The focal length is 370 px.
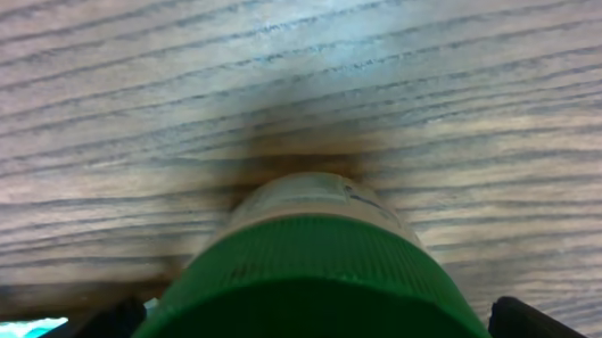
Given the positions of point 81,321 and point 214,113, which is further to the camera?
point 214,113

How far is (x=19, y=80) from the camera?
0.13m

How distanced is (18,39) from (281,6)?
3.44 inches

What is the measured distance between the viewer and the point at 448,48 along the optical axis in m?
0.12

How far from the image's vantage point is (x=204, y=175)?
0.427 ft

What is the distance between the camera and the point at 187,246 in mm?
134

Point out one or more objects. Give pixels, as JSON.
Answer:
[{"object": "green-capped bottle", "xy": [313, 282]}]

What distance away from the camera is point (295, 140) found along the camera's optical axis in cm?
12.7

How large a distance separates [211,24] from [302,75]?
0.03 m

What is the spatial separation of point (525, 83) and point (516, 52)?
0.42 inches

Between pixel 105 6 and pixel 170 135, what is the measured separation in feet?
0.15

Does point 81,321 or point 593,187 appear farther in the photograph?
point 593,187

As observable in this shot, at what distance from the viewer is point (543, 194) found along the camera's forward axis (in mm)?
126

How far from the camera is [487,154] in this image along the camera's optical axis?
0.12 metres

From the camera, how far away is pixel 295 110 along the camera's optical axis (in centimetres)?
12.6

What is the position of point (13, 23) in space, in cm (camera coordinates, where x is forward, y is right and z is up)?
(12.6, -9.4, 4.8)

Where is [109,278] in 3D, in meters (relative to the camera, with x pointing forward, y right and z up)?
(0.137, -0.070, -0.040)
